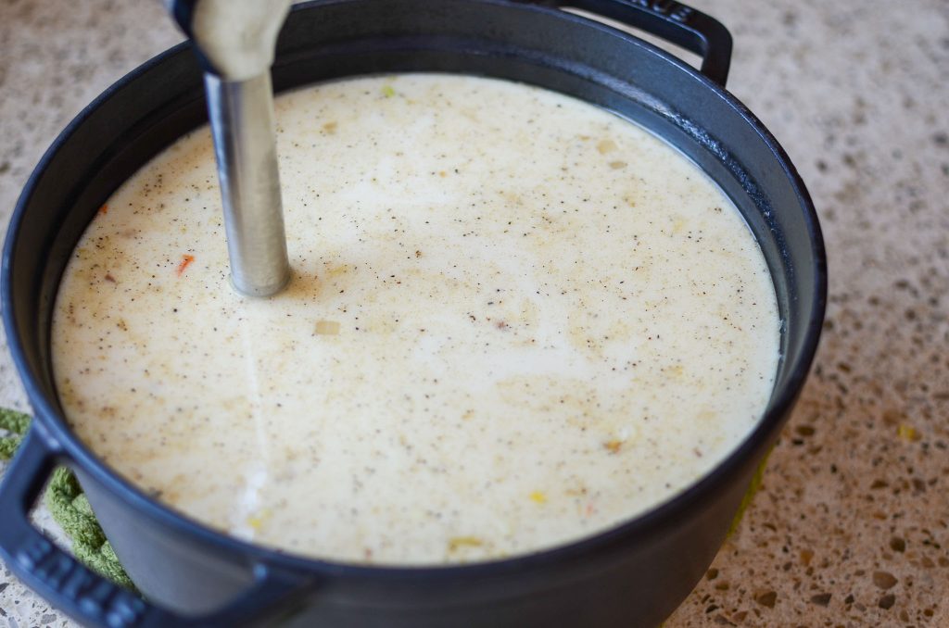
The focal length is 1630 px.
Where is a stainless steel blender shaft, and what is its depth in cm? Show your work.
Location: (249, 182)
Edge pixels: (236, 81), (263, 295)
Size in the image = sqrt((263 - 236)**2 + (295 - 81)**2) = 216 px
True size ~ 7.0 cm
Depth = focal length * true size / size in the image = 1630 * 7.0 / 216 = 52.8 cm
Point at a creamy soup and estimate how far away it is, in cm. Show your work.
Location: (423, 325)
Edge pixels: (52, 348), (776, 308)
Size in the image = sqrt((776 - 52)**2 + (348 - 308)**2) = 725 px
True size ~ 25.3 cm
Depth = focal length * true size / size in the image = 1630 * 25.3 / 725 = 56.9 cm
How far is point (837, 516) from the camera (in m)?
0.65
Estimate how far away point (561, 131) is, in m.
0.65
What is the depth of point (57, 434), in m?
0.48
